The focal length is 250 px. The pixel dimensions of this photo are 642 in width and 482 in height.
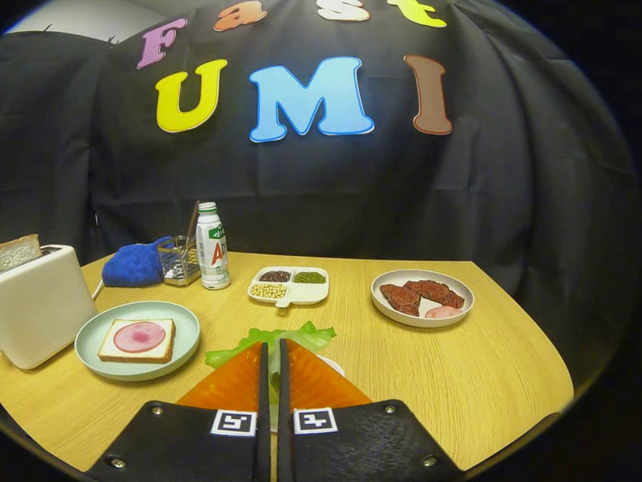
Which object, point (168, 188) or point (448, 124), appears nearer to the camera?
point (448, 124)

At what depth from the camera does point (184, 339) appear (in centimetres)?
30.4

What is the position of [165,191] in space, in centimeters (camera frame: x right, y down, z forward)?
(-53.7, -20.5, 75.5)

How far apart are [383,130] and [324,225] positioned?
0.355m

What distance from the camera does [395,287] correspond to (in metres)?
0.495

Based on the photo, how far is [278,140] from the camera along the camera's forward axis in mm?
673

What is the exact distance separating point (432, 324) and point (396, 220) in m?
0.411

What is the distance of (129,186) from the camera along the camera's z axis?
0.768 meters

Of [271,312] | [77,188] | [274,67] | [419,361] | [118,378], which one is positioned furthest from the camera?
[77,188]

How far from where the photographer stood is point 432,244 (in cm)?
71.9

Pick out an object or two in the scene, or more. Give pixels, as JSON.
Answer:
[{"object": "wooden tabletop", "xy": [471, 389]}]

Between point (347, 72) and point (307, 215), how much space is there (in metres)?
0.513

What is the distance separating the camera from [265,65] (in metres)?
0.610

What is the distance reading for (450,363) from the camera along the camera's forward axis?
0.279m

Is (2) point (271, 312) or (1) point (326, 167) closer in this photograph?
(2) point (271, 312)

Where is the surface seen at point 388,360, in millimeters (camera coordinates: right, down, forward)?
(99, 183, 303)

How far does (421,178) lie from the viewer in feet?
2.190

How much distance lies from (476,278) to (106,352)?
77.2cm
